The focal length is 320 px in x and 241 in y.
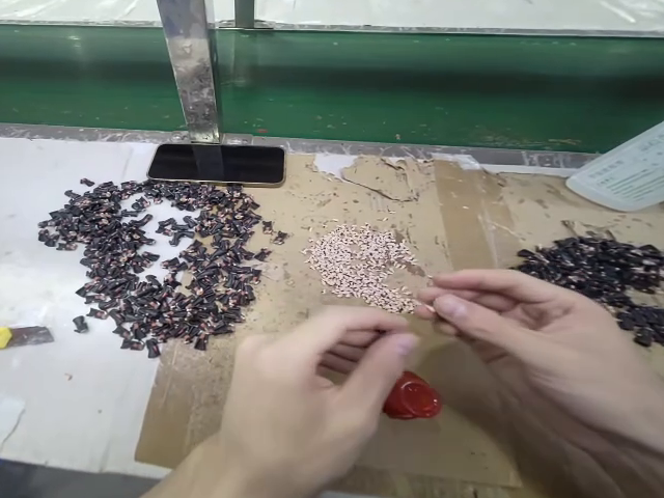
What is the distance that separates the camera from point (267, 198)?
34.9 centimetres

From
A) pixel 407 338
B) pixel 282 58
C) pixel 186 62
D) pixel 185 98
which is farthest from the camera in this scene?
pixel 282 58

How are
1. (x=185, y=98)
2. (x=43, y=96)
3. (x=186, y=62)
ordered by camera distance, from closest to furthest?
(x=186, y=62)
(x=185, y=98)
(x=43, y=96)

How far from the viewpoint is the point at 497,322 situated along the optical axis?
0.22 m

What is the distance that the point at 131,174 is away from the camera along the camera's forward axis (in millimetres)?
323

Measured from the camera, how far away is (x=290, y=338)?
0.17 meters

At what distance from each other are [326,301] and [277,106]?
37.7 centimetres

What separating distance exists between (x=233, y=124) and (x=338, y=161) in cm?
16.6

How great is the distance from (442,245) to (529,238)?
8.9 centimetres

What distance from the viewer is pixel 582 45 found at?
657 mm

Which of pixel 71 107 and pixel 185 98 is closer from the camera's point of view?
pixel 185 98

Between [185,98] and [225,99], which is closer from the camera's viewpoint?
[185,98]

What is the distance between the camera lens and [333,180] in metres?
0.38

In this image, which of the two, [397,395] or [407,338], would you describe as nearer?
[407,338]

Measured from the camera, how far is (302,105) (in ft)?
1.51

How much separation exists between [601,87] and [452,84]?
21.8 centimetres

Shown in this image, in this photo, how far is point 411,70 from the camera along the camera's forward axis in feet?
1.82

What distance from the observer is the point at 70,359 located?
23.5 cm

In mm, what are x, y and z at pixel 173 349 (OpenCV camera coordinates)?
(-129, 111, 257)

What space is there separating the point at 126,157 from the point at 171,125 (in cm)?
9.7

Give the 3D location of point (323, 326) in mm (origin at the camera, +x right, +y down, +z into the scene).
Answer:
(-6, 49, 171)

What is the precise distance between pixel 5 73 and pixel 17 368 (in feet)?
1.96

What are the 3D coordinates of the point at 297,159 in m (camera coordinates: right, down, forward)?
(-0.040, -0.145, 0.385)
